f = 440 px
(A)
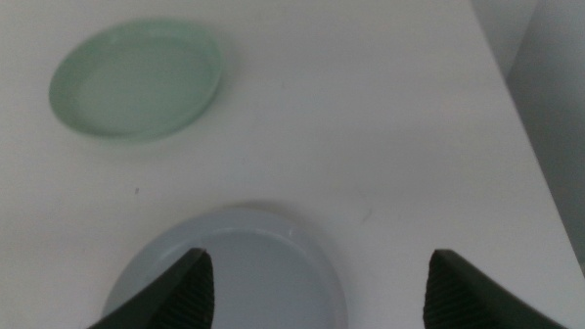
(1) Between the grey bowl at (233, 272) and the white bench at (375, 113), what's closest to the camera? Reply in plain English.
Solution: The grey bowl is nearer the lens.
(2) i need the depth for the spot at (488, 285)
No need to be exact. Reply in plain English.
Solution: Around 94 millimetres.
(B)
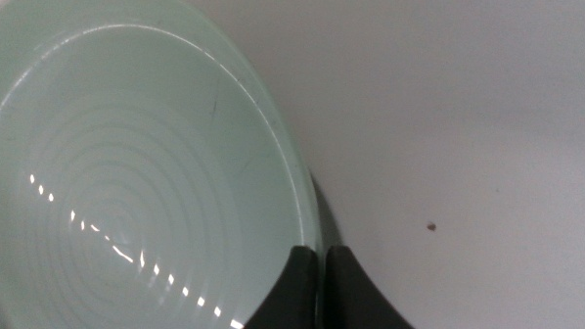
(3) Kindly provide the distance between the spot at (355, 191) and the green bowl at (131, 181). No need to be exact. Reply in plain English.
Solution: Somewhere around 93 millimetres.
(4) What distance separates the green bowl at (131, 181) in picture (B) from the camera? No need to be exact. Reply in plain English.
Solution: Somewhere near 183 millimetres.
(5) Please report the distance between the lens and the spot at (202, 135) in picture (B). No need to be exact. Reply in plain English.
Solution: Roughly 174 millimetres.
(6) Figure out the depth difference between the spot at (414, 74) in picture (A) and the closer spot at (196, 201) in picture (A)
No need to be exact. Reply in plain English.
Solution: 63 millimetres behind.
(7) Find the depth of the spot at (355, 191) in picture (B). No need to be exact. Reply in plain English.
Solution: That's 190 millimetres.
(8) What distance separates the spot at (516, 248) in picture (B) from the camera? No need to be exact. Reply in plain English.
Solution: Somewhere near 172 millimetres.
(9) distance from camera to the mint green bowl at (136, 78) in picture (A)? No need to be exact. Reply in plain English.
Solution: Approximately 510 millimetres.
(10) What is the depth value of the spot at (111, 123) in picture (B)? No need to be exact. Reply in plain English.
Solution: Depth: 185 millimetres.
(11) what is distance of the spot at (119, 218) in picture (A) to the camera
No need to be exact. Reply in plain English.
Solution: 412 millimetres or so.
